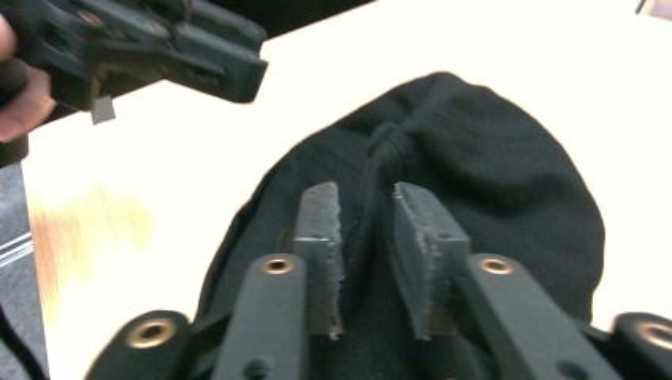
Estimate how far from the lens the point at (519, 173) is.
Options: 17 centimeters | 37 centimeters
17 centimeters
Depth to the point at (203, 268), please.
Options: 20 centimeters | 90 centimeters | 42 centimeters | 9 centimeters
20 centimeters
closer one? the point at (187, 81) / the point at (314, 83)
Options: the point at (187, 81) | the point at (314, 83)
the point at (187, 81)
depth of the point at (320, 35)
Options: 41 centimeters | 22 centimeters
41 centimeters
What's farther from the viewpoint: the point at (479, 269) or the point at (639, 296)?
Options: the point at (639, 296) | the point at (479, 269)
the point at (639, 296)
